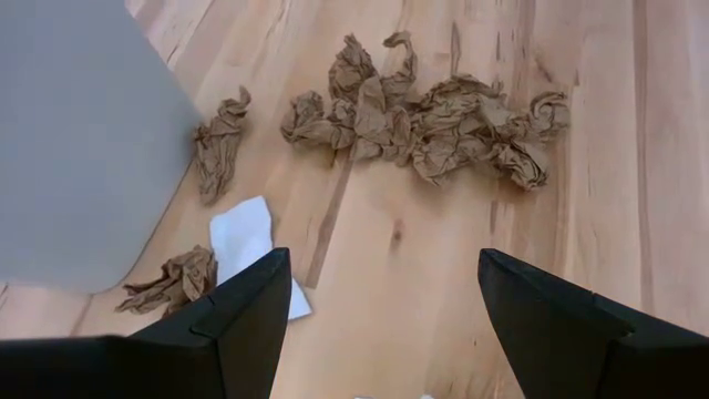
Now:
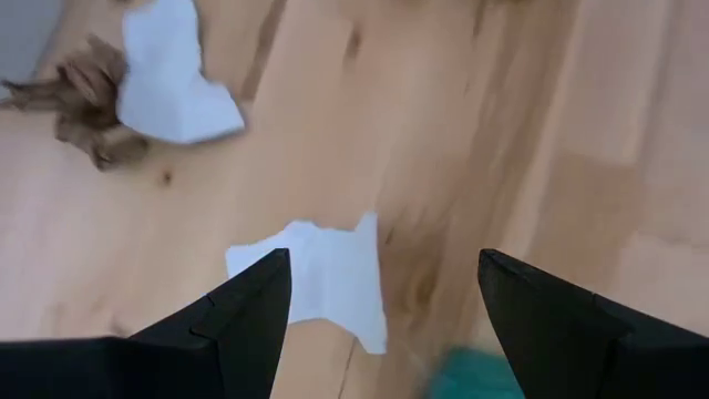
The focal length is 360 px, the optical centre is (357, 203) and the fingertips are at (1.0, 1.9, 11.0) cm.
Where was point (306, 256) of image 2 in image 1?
out of view
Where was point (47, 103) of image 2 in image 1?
[157, 300]
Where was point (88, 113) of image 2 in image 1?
[185, 302]
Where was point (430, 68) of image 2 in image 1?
[459, 258]
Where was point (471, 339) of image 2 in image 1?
out of view
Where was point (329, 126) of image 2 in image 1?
[380, 309]
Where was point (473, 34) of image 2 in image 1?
[490, 231]
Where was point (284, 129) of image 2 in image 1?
[343, 311]
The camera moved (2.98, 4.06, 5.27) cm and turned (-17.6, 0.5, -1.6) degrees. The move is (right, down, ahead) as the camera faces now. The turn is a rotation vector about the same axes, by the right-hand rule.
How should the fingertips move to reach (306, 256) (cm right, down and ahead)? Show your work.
In image 1: out of view, so can't triangulate
Depth by eye ≈ 20.4 cm
Right of the camera = (x − centre x) × depth ÷ focal length = (306 − 357) × 20.4 ÷ 360 = -2.9 cm
Down from the camera = (y − centre y) × depth ÷ focal length = (256 − 203) × 20.4 ÷ 360 = 3.0 cm
Offset = (right, down, depth) − fingertips = (-2.9, 3.0, 20.4) − (1.0, 1.9, 11.0) = (-3.9, 1.1, 9.4) cm
Would the fingertips close on that exact spot? no
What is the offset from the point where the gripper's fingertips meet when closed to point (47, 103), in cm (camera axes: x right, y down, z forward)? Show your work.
In image 1: (157, 300)
Lens distortion: small
With the camera's turn undone = (157, 300) rotated by (17.6, -0.5, 1.6) degrees = (158, 182)
Parallax in x = 158 − 47 = 111 px
Pixels from centre = 158 − 357 = -199 px
Depth = (focal length × move right − pixels from centre × move ahead) ÷ parallax = (360 × 2.98 − (-199) × 5.27) ÷ 111 = (1072.8 − (-1048.73)) ÷ 111 = 2121.53 ÷ 111 = 19.1 cm
Right of the camera ≈ -16.7 cm
Down from the camera ≈ -5.4 cm
Offset = (right, down, depth) − fingertips = (-16.7, -5.4, 19.1) − (1.0, 1.9, 11.0) = (-17.7, -7.3, 8.1) cm
Would the fingertips close on that exact spot? no
